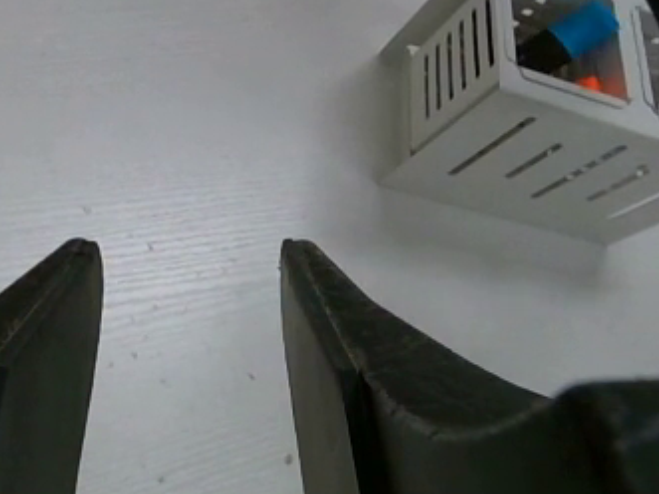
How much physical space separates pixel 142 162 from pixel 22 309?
0.356m

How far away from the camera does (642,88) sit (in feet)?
1.494

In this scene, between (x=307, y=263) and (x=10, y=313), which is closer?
(x=10, y=313)

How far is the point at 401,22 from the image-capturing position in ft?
1.893

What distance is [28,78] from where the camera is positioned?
430 millimetres

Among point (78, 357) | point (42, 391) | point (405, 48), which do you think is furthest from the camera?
point (405, 48)

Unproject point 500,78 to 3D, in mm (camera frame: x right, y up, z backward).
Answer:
(88, 88, -413)

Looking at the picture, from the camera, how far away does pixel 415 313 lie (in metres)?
0.495

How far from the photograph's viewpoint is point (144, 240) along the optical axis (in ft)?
1.413

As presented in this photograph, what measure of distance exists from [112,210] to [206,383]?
108 millimetres

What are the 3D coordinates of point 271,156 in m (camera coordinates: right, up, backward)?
(-0.037, 0.057, -0.487)

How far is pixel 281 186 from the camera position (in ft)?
1.586

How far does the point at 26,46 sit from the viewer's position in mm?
436

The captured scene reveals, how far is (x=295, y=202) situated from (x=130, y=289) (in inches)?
4.75

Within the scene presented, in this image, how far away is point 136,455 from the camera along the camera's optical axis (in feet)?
1.286

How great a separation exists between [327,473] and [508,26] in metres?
0.377

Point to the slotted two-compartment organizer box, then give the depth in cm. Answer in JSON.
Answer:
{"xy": [512, 160], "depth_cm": 48.1}

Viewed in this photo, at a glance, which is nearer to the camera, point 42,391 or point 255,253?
point 42,391
